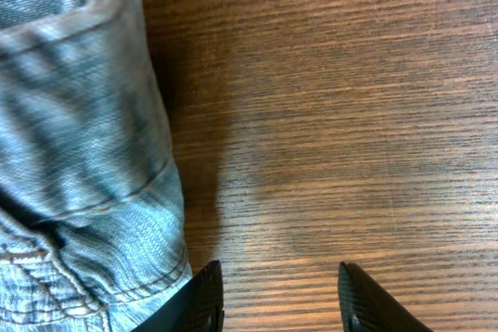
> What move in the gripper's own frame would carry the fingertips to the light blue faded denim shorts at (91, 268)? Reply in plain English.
5.8 cm to the left, 0.7 cm up and 0.5 cm back in the gripper frame.
